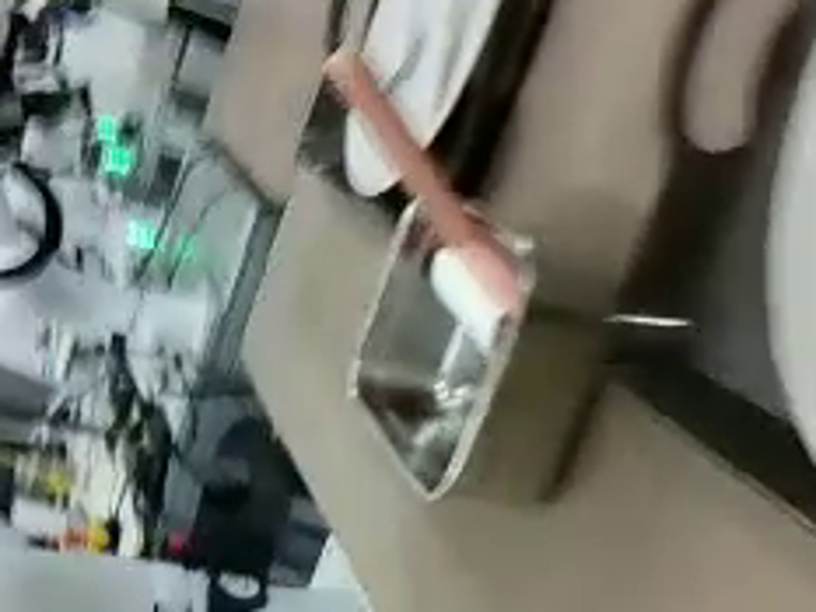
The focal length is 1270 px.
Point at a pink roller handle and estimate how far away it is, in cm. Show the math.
Position in the image: (351, 78)
Opposite edges: (334, 58), (521, 311)
Size in the image = √((521 - 334)² + (311 - 58)²) = 315 px
True size ≈ 14.1 cm
Depth = focal length · true size / size in the image = 1270 · 14.1 / 315 = 56.8 cm
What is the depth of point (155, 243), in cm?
295.3
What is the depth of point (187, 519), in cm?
229.0
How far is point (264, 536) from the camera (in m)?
2.35
